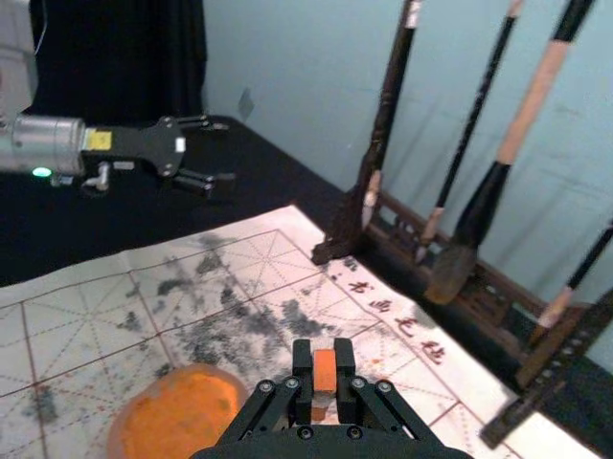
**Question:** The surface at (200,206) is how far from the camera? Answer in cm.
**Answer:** 54.6 cm.

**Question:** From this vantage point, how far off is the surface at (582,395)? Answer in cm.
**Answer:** 34.7 cm.

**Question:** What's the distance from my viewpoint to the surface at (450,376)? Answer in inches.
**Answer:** 13.8 in.

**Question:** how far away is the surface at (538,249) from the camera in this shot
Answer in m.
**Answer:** 0.407 m.

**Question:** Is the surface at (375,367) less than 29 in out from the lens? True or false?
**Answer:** True.

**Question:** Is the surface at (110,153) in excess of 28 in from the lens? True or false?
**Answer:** False.

